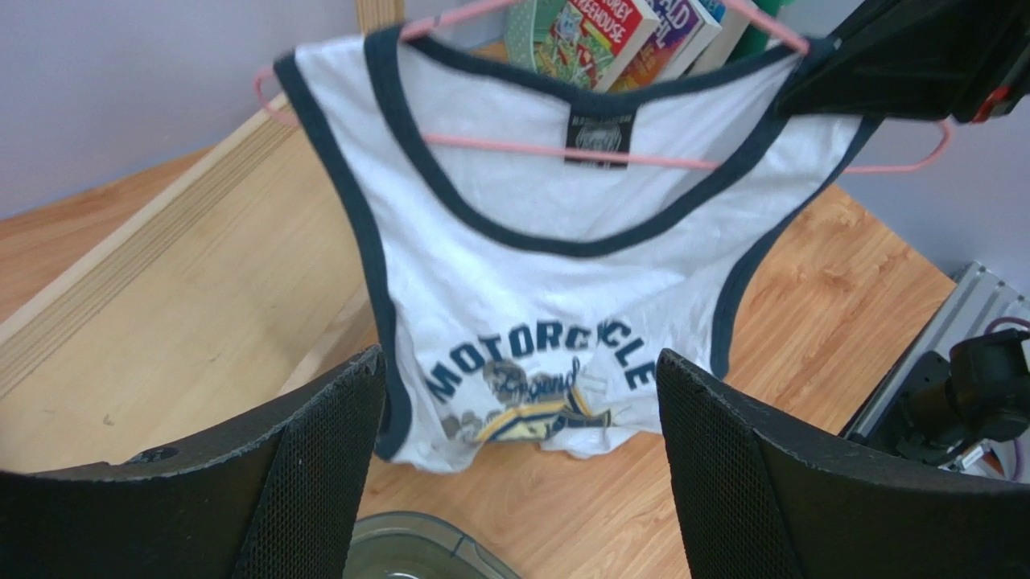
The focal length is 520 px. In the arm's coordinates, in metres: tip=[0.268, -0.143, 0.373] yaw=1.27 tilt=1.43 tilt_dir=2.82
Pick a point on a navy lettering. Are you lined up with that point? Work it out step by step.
Navy lettering: at (467, 356)
Going straight down, the gripper lands at: (458, 533)
Offset right in the picture ≈ -0.008 m
Offset up in the picture ≈ 0.099 m
Picture right, in the arm's axes = (cos(yaw), sin(yaw)) = (cos(1.27), sin(1.27)) = (0.296, 0.955)
Picture up, in the arm's axes = (-sin(yaw), cos(yaw)) = (-0.955, 0.296)
Move = offset right * picture right + offset up * picture up = -0.008 * (0.296, 0.955) + 0.099 * (-0.955, 0.296) = (-0.097, 0.022) m
Target = tip + move = (0.268, -0.143) + (-0.097, 0.022) = (0.171, -0.121) m
Distance to move = sqrt((-0.097)^2 + 0.022^2) = 0.099 m
Lined up (within 0.02 m)? 0.099 >= 0.02, so no
